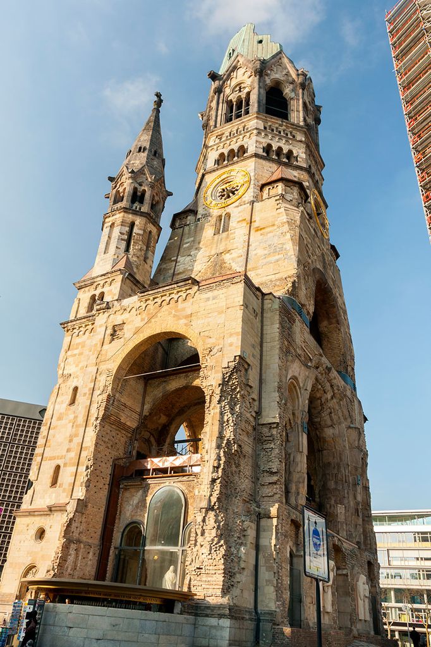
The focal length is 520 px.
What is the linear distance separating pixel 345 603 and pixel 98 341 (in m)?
16.3

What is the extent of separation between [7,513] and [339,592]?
19.0 m

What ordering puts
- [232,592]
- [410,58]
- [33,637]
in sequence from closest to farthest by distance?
1. [33,637]
2. [232,592]
3. [410,58]

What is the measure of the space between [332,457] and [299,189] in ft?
51.0

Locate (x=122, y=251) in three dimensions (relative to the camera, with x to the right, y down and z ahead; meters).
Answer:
(-5.24, -4.06, 29.44)

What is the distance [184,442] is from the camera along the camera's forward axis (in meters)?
26.2

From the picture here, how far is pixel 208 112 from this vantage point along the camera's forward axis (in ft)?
137

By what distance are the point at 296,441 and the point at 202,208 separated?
17225 mm

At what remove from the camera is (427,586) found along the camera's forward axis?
5831cm

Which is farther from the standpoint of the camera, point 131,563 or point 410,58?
point 410,58

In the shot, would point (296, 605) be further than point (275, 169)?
No

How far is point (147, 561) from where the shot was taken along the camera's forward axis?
64.5 ft

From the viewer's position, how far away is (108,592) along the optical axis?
47.8ft

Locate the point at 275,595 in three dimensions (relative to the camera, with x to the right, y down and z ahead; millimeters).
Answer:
(1994, 8988, 17312)

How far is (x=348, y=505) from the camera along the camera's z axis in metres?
26.3

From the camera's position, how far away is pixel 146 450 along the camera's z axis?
2533 cm

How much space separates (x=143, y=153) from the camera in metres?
33.8

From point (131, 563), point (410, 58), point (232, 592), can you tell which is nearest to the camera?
point (232, 592)

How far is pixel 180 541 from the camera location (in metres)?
19.2

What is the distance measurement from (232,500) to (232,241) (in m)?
15.5

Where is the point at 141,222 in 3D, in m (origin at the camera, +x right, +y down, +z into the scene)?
(-4.27, -5.85, 30.42)

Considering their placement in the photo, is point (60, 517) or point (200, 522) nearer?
point (200, 522)

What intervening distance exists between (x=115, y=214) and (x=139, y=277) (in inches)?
183
